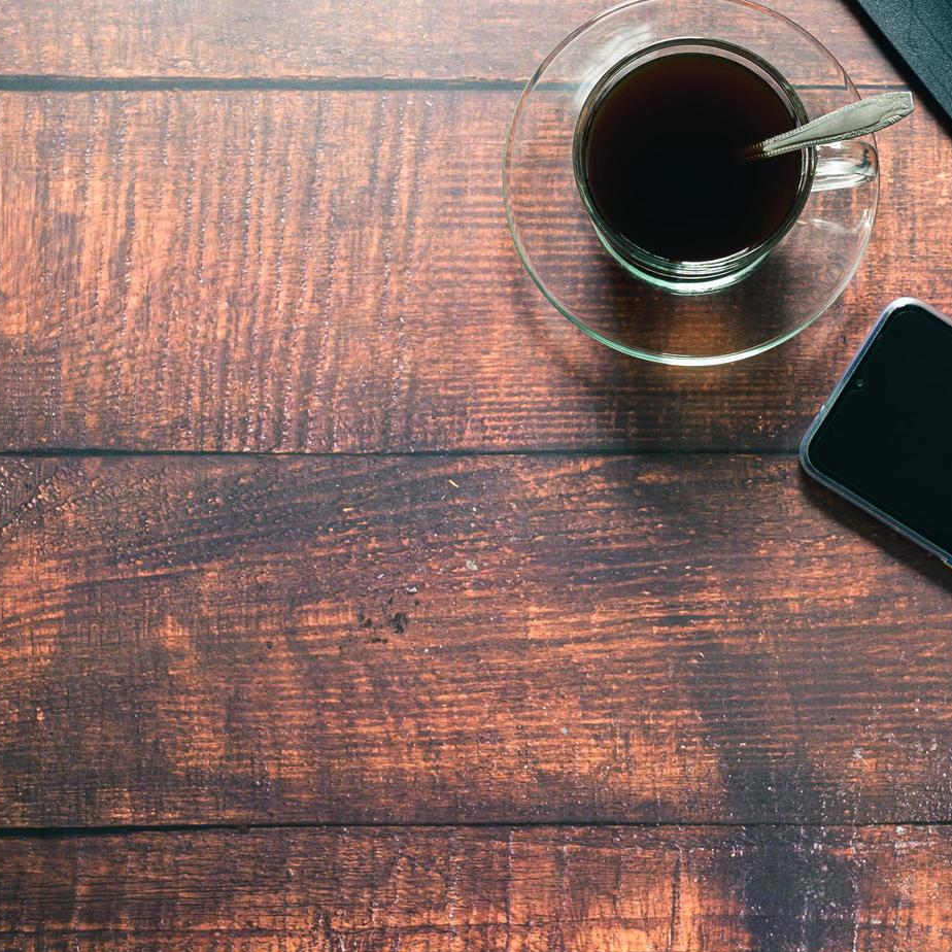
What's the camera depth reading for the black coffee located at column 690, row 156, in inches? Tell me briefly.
Close to 19.2 in.
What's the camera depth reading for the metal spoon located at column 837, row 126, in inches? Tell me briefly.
Close to 17.5 in.
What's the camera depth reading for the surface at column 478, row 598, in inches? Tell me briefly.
Close to 20.7 in.
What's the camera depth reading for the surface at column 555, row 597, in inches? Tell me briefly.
Close to 20.7 in.
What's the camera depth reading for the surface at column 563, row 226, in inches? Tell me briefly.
Close to 20.3 in.
